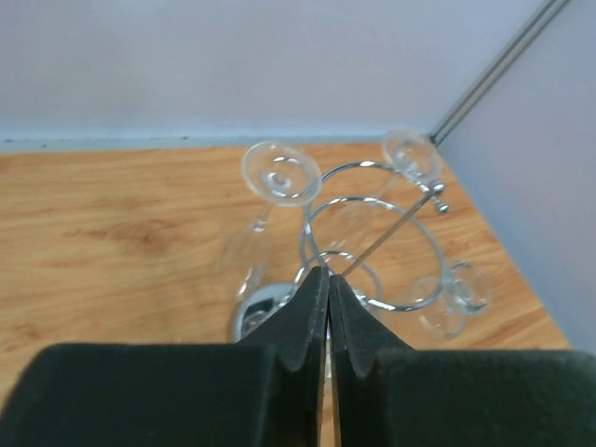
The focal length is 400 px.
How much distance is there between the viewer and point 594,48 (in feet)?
2.265

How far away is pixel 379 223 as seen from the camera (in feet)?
2.346

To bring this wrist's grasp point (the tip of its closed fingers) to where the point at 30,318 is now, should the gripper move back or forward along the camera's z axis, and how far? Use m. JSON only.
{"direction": "forward", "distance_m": 0.282}

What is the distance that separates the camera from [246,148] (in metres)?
0.690

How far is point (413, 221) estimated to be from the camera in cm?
73.5

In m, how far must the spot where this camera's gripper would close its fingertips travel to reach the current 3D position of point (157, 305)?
0.388

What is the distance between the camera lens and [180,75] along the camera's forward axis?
56.9 cm

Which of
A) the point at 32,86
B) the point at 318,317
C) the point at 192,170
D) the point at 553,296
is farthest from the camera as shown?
the point at 553,296

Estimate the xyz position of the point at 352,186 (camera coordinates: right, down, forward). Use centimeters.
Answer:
(10.3, -6.8, 74.5)

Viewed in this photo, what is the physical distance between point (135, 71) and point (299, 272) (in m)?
0.342

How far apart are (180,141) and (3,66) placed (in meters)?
0.234

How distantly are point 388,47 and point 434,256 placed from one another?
0.377 meters

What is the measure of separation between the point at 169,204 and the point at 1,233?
0.613 ft

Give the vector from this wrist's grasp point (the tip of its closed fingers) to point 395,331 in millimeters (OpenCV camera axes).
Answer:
(136, 141, 443)

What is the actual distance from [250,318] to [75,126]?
1.171 ft

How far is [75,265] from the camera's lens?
47.8 cm

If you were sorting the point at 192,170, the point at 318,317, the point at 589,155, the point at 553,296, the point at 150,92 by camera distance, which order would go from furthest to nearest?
the point at 553,296 → the point at 589,155 → the point at 192,170 → the point at 150,92 → the point at 318,317

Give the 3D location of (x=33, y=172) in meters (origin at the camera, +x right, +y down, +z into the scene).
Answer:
(-0.329, -0.063, 0.523)

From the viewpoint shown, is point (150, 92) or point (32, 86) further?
point (150, 92)

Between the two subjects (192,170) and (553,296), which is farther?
(553,296)

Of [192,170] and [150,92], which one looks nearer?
[150,92]

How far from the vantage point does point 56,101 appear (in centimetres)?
52.9

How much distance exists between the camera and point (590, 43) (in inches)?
27.29

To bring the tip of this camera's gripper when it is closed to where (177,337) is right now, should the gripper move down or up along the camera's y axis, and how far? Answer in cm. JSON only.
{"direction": "down", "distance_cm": 11.2}

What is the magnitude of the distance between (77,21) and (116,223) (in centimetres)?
23.2

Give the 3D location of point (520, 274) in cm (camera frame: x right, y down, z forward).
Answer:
(45.9, 10.5, 79.4)

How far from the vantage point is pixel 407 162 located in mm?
393
